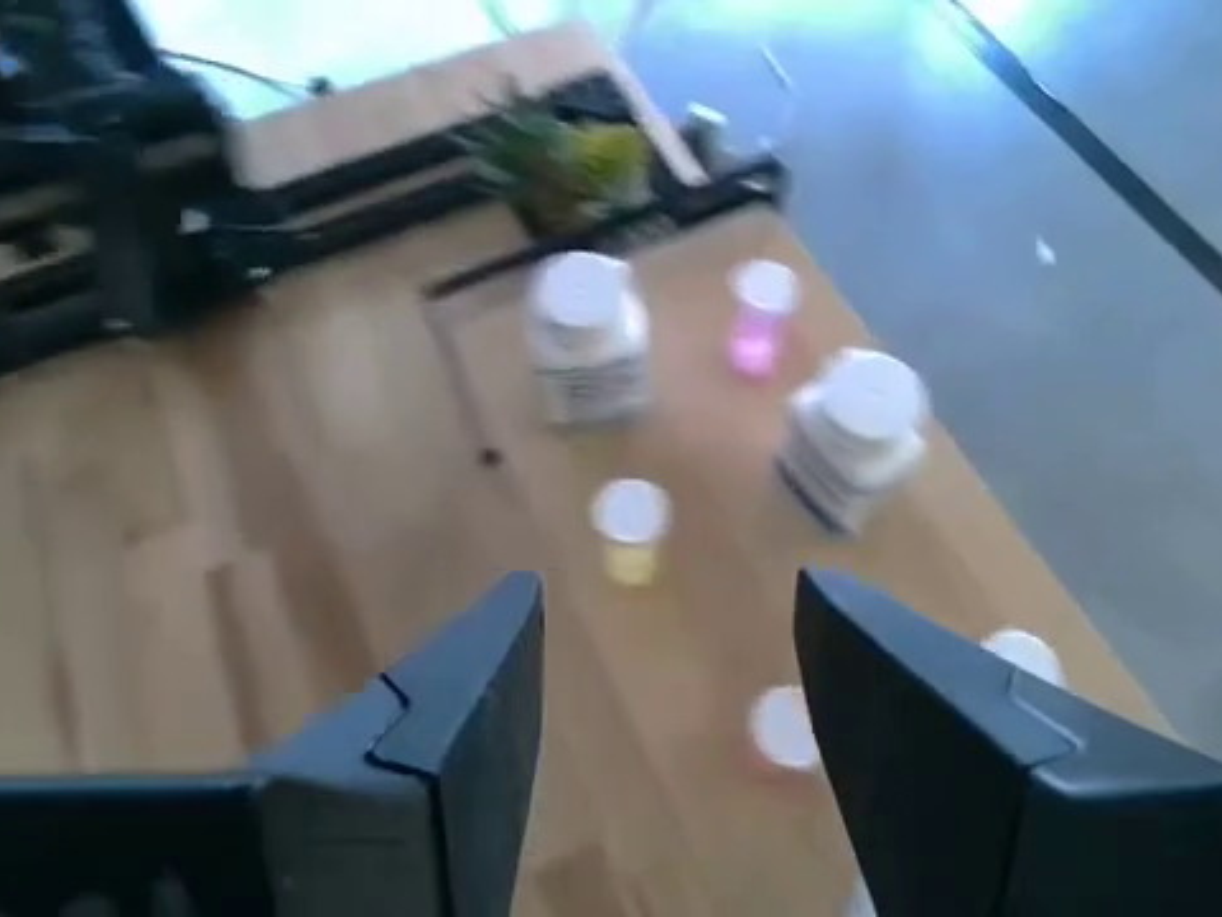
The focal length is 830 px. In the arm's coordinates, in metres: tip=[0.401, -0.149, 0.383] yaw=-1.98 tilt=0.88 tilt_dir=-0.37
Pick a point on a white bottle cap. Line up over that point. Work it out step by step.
White bottle cap: at (874, 396)
Going straight down, the gripper lands at: (658, 854)
Offset right in the image: about 0.085 m
Offset up in the image: about 0.138 m
Image right, in the arm's axes = (cos(yaw), sin(yaw)) = (cos(-1.98), sin(-1.98)) = (-0.398, -0.917)
Image up, in the arm's axes = (-sin(yaw), cos(yaw)) = (0.917, -0.398)
Move = offset right * image right + offset up * image up = 0.085 * (-0.398, -0.917) + 0.138 * (0.917, -0.398) = (0.093, -0.133) m
Target = tip + move = (0.401, -0.149) + (0.093, -0.133) = (0.494, -0.282) m
Distance to move = sqrt(0.093^2 + (-0.133)^2) = 0.162 m
Lined up to begin with (within 0.02 m)? 0.162 >= 0.02, so no
